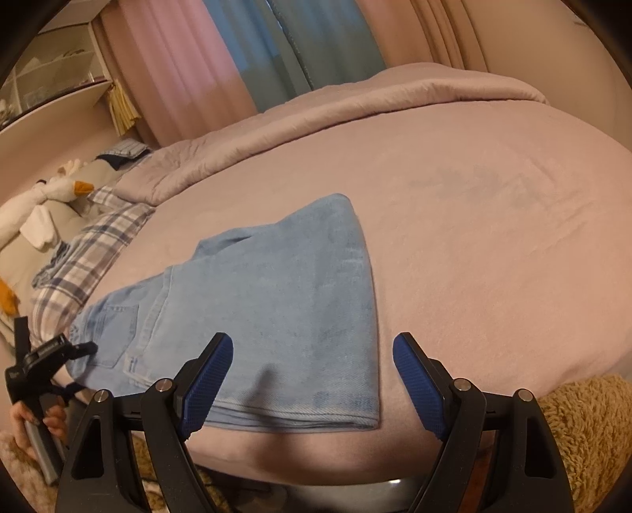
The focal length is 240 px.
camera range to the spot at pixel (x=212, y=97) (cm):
110.4
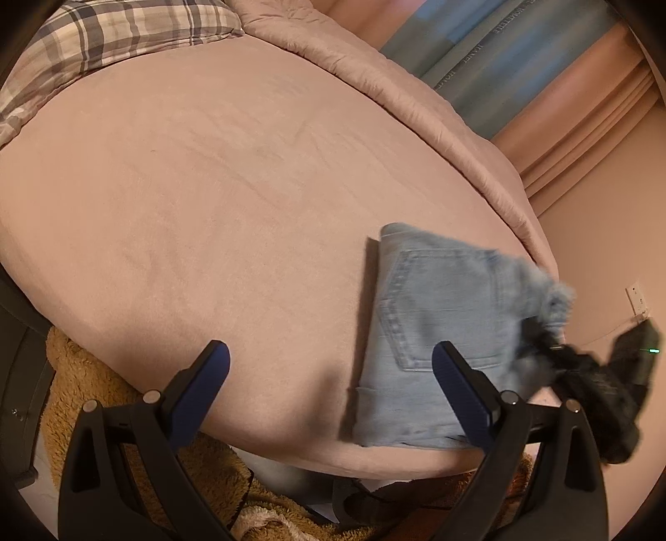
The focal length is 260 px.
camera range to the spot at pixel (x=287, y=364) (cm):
14.5
